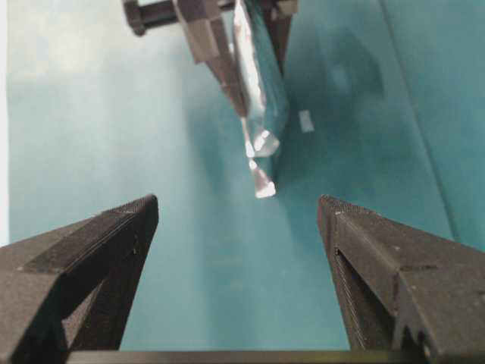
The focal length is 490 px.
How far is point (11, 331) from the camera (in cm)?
7.8
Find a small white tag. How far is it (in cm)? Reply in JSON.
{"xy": [307, 122], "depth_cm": 39.4}
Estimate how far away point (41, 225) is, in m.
0.38
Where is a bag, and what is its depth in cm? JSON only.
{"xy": [261, 99], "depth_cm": 26.9}
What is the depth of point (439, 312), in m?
0.08
